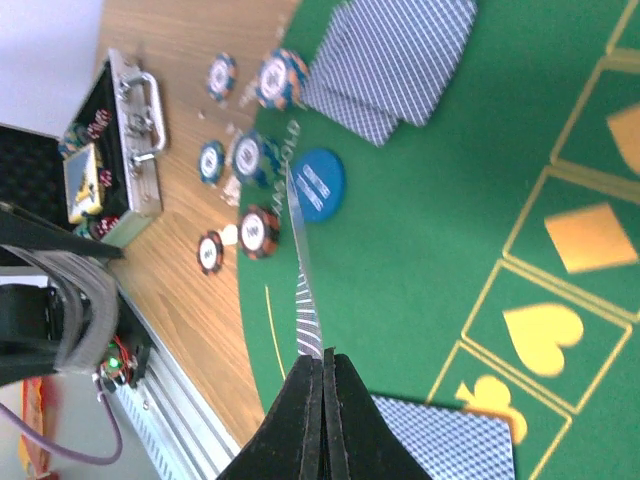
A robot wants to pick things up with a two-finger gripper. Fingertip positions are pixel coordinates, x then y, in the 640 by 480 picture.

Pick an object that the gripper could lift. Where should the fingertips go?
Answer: [[252, 201], [267, 118]]

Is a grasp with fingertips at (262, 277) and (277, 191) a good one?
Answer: Yes

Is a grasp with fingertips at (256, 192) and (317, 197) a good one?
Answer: No

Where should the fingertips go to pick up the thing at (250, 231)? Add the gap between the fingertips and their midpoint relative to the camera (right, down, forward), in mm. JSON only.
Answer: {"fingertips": [[237, 210], [289, 261]], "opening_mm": 75, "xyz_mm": [-46, -6, 298]}

